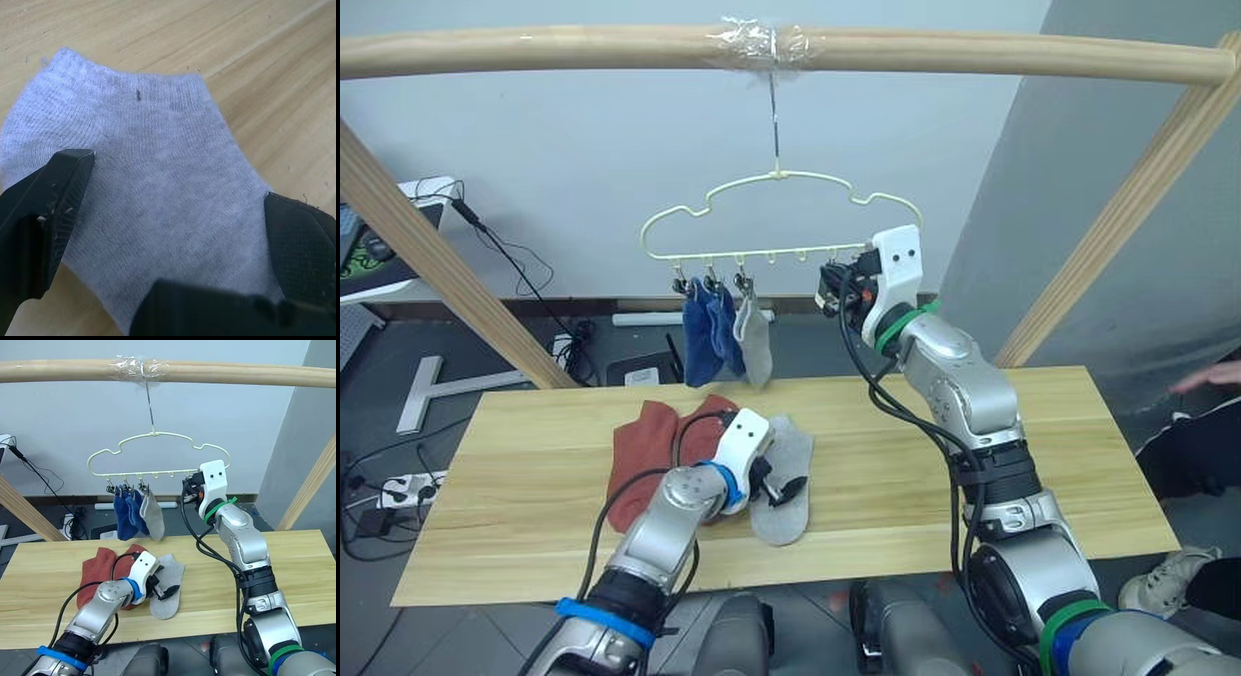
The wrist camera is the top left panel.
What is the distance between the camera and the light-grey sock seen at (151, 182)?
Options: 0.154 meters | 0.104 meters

0.104 meters

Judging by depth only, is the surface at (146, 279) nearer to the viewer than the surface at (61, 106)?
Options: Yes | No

Yes

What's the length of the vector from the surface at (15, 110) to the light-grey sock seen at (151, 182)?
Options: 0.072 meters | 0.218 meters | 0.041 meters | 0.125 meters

0.072 meters

